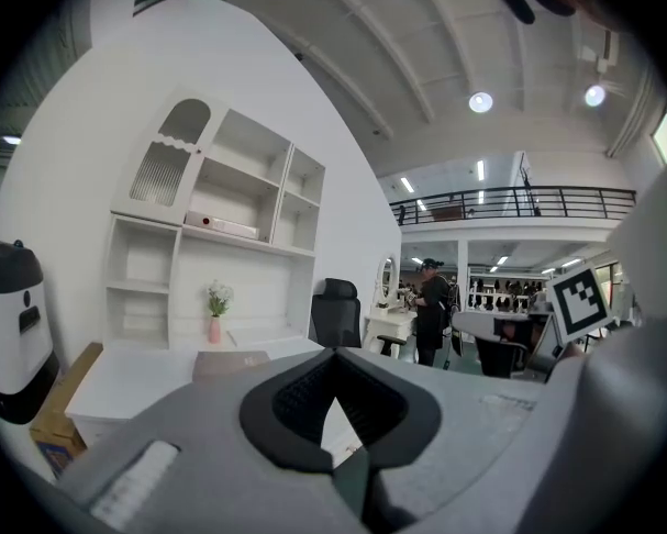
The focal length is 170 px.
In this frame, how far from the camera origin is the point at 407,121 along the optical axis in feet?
13.155

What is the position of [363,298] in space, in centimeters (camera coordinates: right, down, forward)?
(33.6, 35.7, 184.0)

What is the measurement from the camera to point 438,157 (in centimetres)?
381.1

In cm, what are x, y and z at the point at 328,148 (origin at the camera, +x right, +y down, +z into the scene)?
(-5.7, -112.0, 137.4)

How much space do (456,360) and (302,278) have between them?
3268 millimetres

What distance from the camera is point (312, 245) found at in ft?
3.298

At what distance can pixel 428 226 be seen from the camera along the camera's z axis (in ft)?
12.707

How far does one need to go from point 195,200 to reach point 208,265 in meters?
0.357

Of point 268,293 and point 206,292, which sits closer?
point 206,292

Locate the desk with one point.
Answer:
(130, 378)

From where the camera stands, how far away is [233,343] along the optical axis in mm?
724

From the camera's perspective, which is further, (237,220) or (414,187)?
(414,187)

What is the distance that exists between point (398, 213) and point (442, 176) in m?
1.981

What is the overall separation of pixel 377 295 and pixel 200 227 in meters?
1.924

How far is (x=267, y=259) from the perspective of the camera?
1036mm

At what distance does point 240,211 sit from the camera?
886mm

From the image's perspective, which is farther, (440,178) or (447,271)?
(447,271)

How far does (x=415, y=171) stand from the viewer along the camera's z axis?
4628 millimetres
